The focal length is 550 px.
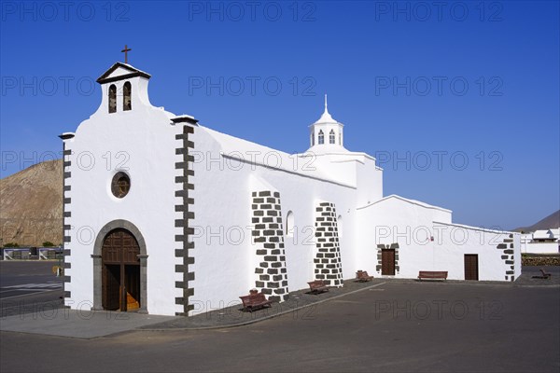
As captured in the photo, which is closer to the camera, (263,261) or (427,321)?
(427,321)

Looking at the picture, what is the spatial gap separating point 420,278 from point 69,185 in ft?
61.5

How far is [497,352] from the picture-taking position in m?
11.9

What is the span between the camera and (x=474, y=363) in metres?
10.9

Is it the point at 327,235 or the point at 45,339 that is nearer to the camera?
the point at 45,339

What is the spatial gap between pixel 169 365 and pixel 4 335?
6.24 metres

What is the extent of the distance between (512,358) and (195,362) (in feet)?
21.3

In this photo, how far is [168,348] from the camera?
12.6m

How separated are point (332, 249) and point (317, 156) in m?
8.65

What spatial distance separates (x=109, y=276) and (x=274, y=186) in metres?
7.78

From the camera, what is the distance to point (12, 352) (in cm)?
1232

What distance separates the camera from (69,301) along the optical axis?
19.7m

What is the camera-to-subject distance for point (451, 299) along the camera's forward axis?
70.9 ft

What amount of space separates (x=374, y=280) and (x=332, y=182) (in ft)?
20.1

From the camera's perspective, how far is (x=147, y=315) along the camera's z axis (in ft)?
57.6

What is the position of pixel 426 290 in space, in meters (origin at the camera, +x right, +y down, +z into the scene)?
(6.74, 4.80, 25.33)

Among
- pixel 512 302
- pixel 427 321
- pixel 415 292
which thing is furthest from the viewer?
pixel 415 292

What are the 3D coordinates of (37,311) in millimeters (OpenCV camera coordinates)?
(-8240, 4271, 18672)

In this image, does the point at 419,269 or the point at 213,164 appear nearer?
the point at 213,164

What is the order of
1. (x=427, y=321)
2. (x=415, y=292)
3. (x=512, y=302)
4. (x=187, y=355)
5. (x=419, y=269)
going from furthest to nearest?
(x=419, y=269) → (x=415, y=292) → (x=512, y=302) → (x=427, y=321) → (x=187, y=355)

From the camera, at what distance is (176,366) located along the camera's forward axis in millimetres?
10719

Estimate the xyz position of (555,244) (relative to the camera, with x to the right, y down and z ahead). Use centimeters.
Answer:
(2955, 625, 5881)

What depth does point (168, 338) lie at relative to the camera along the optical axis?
13.9 m
